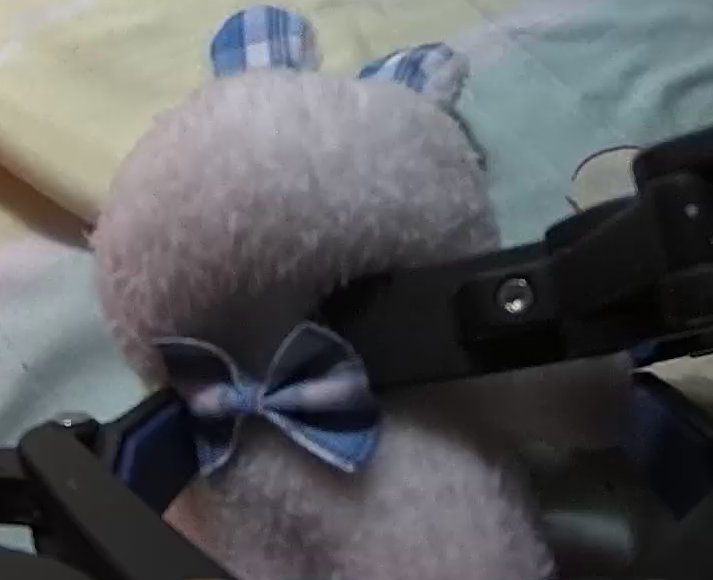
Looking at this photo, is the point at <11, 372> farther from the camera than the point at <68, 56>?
nope
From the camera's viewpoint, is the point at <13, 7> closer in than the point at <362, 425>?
nope
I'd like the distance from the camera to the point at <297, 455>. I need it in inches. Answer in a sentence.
That's 4.9 in.
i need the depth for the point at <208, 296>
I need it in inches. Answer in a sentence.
That's 4.5 in.
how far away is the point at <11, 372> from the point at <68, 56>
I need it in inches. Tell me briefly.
roughly 3.9 in
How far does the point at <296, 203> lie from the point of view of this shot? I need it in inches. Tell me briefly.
Estimated at 4.3 in.
